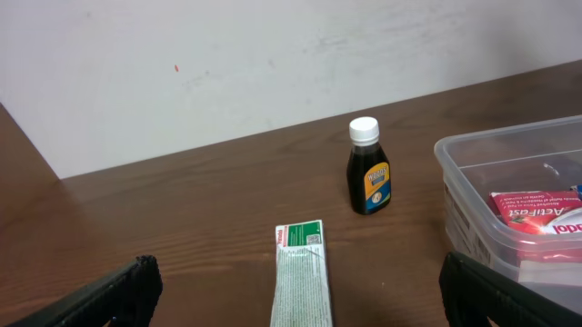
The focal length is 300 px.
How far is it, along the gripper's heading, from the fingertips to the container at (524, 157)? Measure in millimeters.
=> 177 mm
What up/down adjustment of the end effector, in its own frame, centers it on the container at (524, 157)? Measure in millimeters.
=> Down: 42 mm
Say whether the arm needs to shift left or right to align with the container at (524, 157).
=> Right
